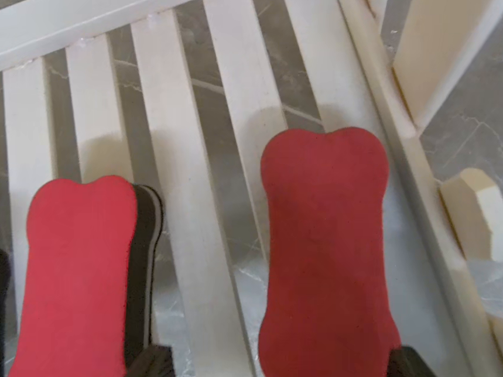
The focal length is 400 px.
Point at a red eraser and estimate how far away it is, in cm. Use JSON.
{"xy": [328, 329], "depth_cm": 11.1}
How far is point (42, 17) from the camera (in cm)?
16.7
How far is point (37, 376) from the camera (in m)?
0.117
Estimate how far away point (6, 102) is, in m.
0.169
